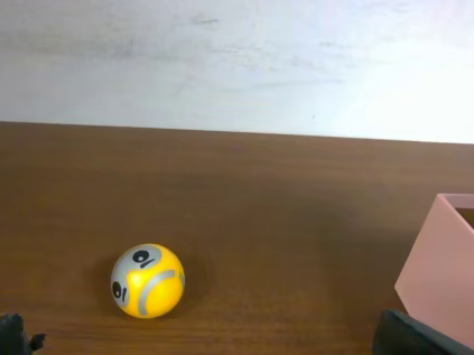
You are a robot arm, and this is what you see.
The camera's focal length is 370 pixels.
- So how far away from us is the box in this picture?
- Roughly 9.1 inches
- For my lab report, what is the width of the yellow ball?
- Roughly 2.2 inches
